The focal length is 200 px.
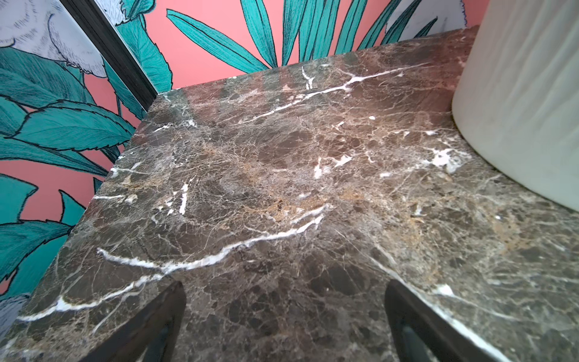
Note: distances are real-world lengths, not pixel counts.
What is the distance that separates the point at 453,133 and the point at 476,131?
0.025 meters

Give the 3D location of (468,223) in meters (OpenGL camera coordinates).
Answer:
(0.140, -0.034, -0.154)

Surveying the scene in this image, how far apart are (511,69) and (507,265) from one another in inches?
5.03

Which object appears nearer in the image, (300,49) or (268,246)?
(268,246)

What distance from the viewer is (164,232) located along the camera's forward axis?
20.0 centimetres

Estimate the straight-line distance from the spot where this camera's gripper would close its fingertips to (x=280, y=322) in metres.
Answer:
0.065

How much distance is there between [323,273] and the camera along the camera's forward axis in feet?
0.508

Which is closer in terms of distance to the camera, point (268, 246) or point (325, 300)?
point (325, 300)

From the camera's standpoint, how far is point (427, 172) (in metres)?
0.187

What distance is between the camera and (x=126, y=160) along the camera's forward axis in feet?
0.935

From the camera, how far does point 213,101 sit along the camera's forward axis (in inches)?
13.31

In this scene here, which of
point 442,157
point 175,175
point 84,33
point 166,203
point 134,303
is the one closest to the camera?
point 134,303

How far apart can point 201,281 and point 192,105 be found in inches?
10.84

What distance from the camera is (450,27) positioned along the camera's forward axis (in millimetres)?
365

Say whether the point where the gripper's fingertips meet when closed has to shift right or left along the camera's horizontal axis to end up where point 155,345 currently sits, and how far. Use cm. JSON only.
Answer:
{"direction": "left", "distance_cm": 5.0}

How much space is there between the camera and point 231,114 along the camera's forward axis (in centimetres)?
30.8

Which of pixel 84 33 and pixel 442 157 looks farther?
pixel 84 33

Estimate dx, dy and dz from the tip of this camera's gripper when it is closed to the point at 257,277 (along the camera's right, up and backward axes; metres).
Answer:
(-0.022, -0.025, -0.066)

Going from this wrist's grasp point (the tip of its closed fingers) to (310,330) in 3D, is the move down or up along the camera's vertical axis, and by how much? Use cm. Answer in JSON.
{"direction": "down", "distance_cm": 4.6}

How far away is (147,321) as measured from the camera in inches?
2.72

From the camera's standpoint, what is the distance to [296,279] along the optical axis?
156mm

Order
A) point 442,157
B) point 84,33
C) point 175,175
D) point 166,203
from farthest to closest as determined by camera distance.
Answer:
point 84,33 → point 175,175 → point 166,203 → point 442,157

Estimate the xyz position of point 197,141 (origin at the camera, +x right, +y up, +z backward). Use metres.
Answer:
(-0.120, 0.044, -0.282)

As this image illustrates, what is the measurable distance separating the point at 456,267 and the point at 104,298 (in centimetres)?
27.5

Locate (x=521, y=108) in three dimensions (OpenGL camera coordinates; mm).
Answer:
(169, 45, -144)

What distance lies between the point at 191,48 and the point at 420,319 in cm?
46.2

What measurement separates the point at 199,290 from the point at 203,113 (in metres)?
0.248
